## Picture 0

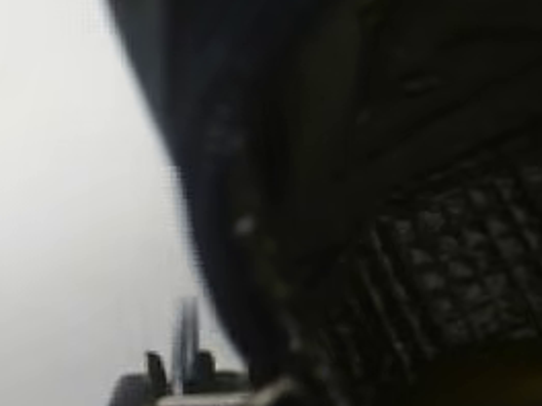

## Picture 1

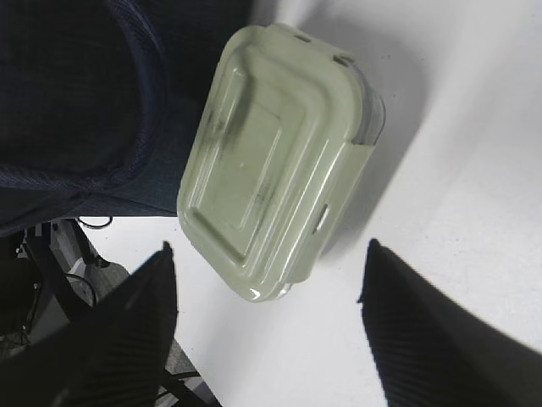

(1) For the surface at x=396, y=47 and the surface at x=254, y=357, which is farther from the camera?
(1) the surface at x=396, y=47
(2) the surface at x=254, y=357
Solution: 2
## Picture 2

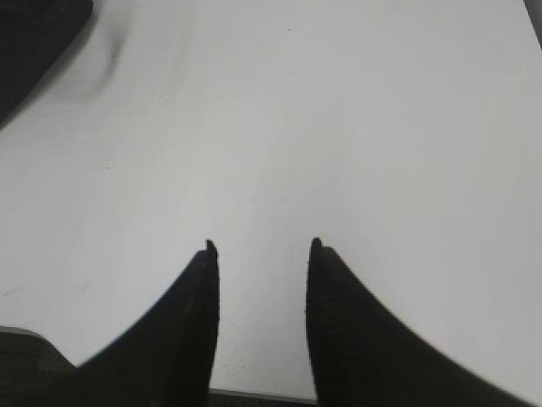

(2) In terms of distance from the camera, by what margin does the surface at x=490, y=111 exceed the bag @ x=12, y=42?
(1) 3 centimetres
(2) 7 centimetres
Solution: 2
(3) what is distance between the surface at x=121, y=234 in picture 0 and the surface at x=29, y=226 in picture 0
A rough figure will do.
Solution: 2 centimetres
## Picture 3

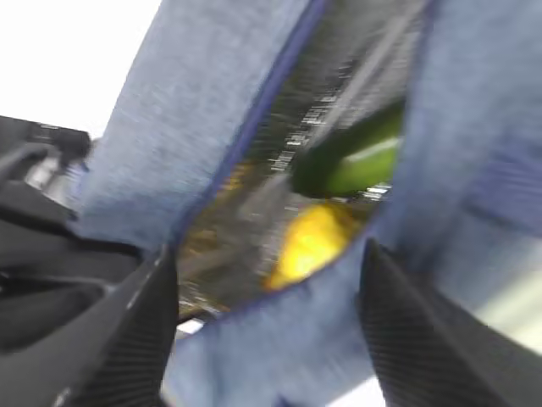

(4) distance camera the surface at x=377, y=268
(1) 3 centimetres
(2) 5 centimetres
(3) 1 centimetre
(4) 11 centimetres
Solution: 4
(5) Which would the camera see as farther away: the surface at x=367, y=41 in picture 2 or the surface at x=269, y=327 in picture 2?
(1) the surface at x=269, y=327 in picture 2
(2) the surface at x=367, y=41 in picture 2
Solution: 2
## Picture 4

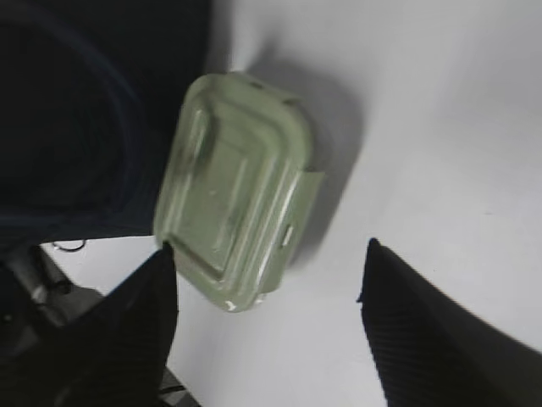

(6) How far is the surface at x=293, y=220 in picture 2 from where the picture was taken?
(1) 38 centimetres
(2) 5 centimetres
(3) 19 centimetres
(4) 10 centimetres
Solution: 1
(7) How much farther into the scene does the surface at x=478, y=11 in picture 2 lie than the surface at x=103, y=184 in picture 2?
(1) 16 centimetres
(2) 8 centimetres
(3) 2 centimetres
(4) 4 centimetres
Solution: 1
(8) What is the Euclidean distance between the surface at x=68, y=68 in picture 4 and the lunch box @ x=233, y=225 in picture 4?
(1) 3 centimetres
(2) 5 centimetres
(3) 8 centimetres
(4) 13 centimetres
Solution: 4
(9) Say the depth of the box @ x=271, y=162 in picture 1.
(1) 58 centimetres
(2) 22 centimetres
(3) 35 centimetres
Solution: 2
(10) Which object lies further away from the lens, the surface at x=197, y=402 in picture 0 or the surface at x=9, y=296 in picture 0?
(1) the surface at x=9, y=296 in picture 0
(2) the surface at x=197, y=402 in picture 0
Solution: 1
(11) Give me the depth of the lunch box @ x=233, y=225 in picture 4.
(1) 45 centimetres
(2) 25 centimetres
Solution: 2
